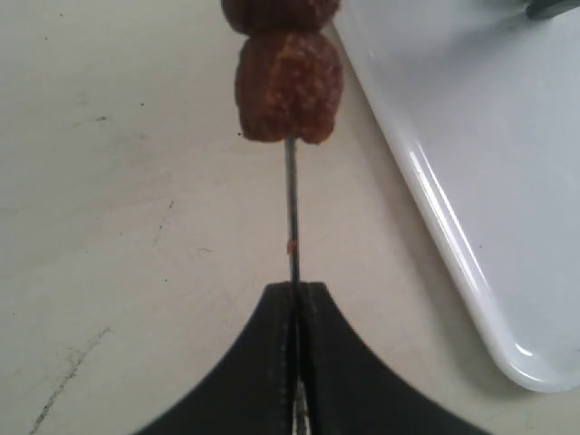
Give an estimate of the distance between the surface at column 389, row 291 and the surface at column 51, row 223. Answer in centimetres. 18.0
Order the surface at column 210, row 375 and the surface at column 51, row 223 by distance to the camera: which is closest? surface at column 210, row 375
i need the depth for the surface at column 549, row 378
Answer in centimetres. 23.0
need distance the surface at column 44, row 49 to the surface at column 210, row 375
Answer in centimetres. 23.6
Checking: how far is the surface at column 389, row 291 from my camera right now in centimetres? 23.7
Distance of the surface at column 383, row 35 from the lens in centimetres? 25.5
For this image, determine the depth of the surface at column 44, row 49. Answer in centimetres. 24.6
